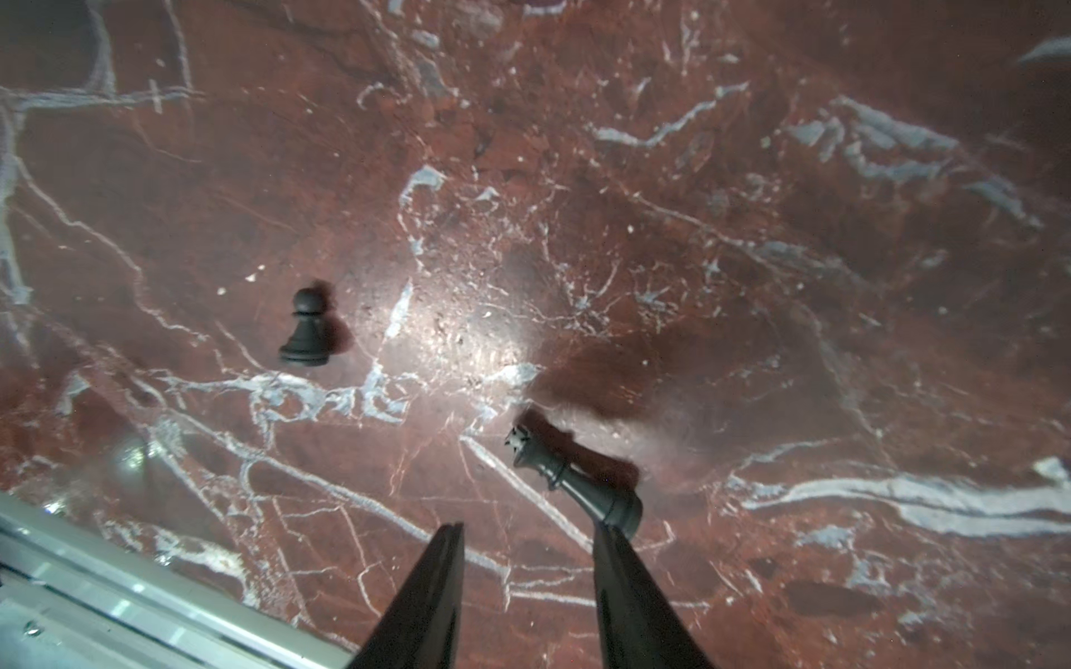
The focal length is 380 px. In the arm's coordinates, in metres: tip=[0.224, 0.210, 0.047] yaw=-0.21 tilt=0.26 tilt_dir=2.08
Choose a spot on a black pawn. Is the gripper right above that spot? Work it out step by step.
Black pawn: at (307, 349)
Where the gripper would land: (544, 465)
Error right in the image: about -0.081 m
Error up in the image: about 0.035 m
Image right, in the arm's axes = (cos(yaw), sin(yaw)) = (cos(-0.21), sin(-0.21)) = (0.978, -0.208)
Image up, in the arm's axes = (-sin(yaw), cos(yaw)) = (0.208, 0.978)
Move = error right * image right + error up * image up = -0.081 * (0.978, -0.208) + 0.035 * (0.208, 0.978) = (-0.072, 0.051) m
Goal = tip + move = (0.224, 0.210) + (-0.072, 0.051) = (0.152, 0.261) m
Length of the move = sqrt((-0.072)^2 + 0.051^2) = 0.088 m
Lined up (within 0.02 m)? 0.088 >= 0.02, so no
